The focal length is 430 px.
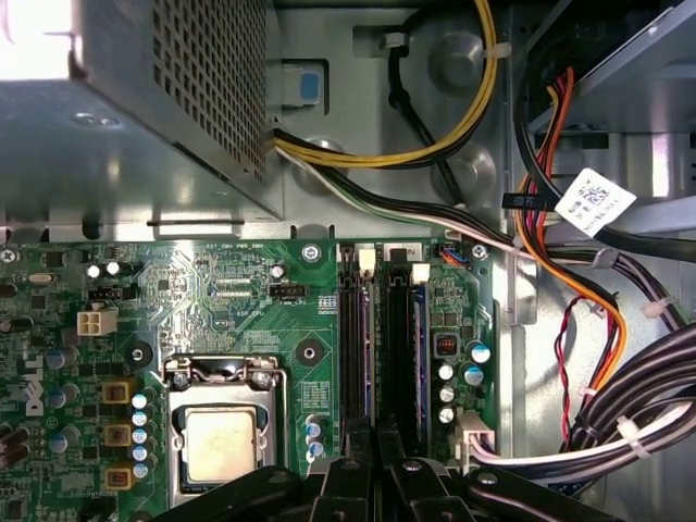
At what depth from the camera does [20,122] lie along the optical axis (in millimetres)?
60

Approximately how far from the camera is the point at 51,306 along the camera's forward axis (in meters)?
0.187

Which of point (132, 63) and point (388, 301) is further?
point (388, 301)

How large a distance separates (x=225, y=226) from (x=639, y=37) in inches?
6.31

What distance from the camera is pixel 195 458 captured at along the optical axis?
0.593 ft

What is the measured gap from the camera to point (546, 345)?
0.195 metres

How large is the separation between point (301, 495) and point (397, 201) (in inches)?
4.87

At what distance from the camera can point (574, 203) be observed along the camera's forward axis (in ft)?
0.371

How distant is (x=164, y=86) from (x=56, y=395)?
0.172 meters

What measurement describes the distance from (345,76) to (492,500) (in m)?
0.176

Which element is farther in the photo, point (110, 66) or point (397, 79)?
point (397, 79)

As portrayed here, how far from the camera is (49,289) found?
187mm

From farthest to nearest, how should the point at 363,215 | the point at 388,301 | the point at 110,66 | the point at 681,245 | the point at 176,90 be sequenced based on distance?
the point at 363,215 → the point at 388,301 → the point at 681,245 → the point at 176,90 → the point at 110,66

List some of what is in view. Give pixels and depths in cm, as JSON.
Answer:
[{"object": "motherboard", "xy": [251, 315], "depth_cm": 18.7}, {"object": "brushed-metal processor lid", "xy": [221, 445], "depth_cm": 18.1}, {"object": "white coded tag", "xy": [594, 203], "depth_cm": 10.8}]

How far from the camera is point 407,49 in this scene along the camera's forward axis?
0.196m

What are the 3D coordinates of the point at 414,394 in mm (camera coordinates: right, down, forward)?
(27, 50, 169)

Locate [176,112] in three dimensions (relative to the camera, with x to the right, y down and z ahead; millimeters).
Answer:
(-29, -26, 74)

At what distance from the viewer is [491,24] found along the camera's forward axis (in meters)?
0.141
